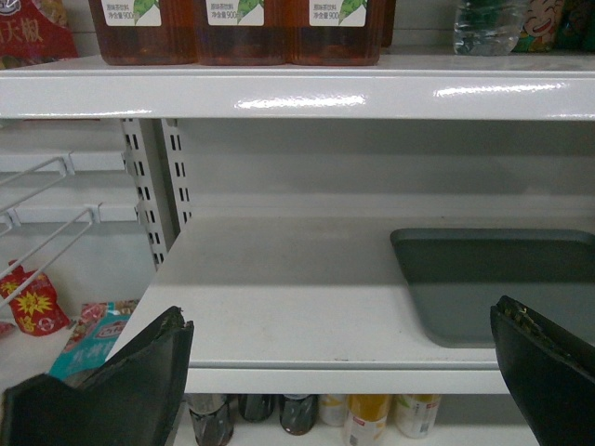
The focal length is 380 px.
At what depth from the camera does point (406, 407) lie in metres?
0.583

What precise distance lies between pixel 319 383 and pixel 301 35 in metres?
0.327

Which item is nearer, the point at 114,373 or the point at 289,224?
the point at 114,373

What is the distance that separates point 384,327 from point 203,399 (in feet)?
0.946

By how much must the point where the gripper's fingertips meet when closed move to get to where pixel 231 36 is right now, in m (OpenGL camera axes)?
(-0.059, 0.156, -0.156)

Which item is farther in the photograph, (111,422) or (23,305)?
(23,305)

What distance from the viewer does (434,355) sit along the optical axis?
403mm

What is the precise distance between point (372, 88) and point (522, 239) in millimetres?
491

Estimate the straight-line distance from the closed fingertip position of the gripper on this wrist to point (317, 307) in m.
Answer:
0.381

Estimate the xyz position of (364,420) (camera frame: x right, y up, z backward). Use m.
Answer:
(0.086, -0.276, -0.546)

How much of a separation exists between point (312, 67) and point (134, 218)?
511 millimetres

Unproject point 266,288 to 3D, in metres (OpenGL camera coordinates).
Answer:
(-0.053, -0.077, -0.506)

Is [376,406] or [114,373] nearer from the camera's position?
[114,373]

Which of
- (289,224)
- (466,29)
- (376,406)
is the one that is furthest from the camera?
(289,224)

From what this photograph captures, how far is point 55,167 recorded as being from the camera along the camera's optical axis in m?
0.598

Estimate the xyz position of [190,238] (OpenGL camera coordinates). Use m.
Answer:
(-0.190, -0.011, -0.618)

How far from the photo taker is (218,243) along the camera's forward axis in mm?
605

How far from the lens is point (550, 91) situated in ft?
0.825

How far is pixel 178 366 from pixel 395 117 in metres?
0.219

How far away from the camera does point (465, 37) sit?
0.375 metres

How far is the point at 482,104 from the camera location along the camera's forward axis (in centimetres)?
25.5

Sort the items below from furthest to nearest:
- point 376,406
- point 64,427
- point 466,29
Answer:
point 376,406
point 466,29
point 64,427

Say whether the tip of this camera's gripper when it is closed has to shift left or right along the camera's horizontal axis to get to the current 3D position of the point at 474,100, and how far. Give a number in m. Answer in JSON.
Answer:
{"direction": "right", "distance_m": 0.106}

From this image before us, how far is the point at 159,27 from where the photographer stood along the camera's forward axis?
25.6 centimetres

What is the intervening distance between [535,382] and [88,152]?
66.6 centimetres

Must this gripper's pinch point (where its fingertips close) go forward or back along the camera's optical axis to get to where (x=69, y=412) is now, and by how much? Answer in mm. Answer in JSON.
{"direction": "back", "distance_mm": 36}

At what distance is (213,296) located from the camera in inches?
19.41
